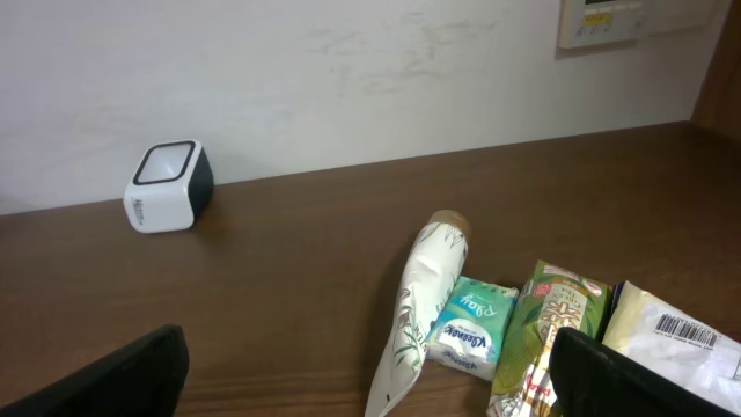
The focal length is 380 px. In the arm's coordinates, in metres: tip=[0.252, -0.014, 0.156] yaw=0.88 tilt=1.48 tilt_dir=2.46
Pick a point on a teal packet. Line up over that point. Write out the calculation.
Teal packet: pixel (467, 331)
Going straight down, the gripper lands: below the image
Error right in the image ≈ 0.053 m
Error up in the image ≈ 0.123 m
Image right, in the arm's axes = (cos(yaw), sin(yaw)) = (cos(0.88), sin(0.88)) = (0.637, 0.771)
Image up, in the arm's axes = (-sin(yaw), cos(yaw)) = (-0.771, 0.637)
Move = error right × image right + error up × image up = 0.053 × (0.637, 0.771) + 0.123 × (-0.771, 0.637) = (-0.061, 0.119) m
Goal = tip + move = (0.252, -0.014) + (-0.061, 0.119) = (0.191, 0.105) m
Distance to move = √((-0.061)² + 0.119²) = 0.134 m
Lined up already (within 0.02 m)? 0.134 ≥ 0.02, so no
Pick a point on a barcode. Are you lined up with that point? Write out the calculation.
Barcode: pixel (673, 324)
Going straight down, the gripper lands: below the image
Error right in the image ≈ 0.164 m
Error up in the image ≈ 0.090 m
Image right, in the arm's axes = (cos(yaw), sin(yaw)) = (cos(0.88), sin(0.88)) = (0.637, 0.771)
Image up, in the arm's axes = (-sin(yaw), cos(yaw)) = (-0.771, 0.637)
Move = error right × image right + error up × image up = 0.164 × (0.637, 0.771) + 0.090 × (-0.771, 0.637) = (0.035, 0.184) m
Goal = tip + move = (0.252, -0.014) + (0.035, 0.184) = (0.287, 0.170) m
Distance to move = √(0.035² + 0.184²) = 0.187 m
Lined up (within 0.02 m)? 0.187 ≥ 0.02, so no
